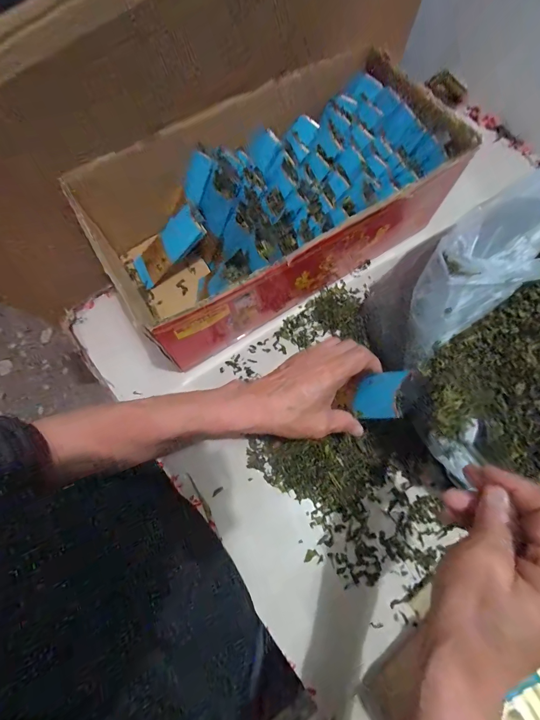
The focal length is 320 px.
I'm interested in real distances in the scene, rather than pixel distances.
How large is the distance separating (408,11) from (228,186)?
43.3 cm

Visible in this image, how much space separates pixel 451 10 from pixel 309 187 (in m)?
0.420

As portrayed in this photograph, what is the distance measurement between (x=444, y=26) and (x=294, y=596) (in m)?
0.873

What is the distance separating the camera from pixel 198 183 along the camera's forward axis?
0.399 m

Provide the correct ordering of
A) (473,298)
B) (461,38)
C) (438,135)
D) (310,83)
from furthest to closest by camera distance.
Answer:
(461,38) > (310,83) > (438,135) > (473,298)

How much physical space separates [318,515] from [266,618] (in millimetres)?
120

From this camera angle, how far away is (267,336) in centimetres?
45.4

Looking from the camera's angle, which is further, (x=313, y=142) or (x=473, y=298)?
(x=313, y=142)

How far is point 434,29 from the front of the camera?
530mm

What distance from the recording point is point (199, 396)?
0.329 meters

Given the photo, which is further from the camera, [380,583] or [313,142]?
[313,142]

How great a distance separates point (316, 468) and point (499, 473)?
20.9cm

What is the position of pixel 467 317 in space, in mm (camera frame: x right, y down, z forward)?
(203, -44, 328)

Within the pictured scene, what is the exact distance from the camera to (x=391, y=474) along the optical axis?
39.6 cm

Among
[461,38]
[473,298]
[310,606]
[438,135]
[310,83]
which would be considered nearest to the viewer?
[473,298]

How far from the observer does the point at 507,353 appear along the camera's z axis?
33.7 centimetres

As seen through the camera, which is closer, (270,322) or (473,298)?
(473,298)

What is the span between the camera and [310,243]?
32.9 cm

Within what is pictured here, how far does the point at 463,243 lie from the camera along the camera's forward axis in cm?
32.6

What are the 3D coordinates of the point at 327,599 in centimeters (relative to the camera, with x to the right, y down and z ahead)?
(6.5, 26.8, 35.8)

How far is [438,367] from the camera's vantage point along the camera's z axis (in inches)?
13.00

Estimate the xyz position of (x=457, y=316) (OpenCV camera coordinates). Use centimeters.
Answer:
(19.2, -4.5, 32.7)

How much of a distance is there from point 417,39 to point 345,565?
81.8cm
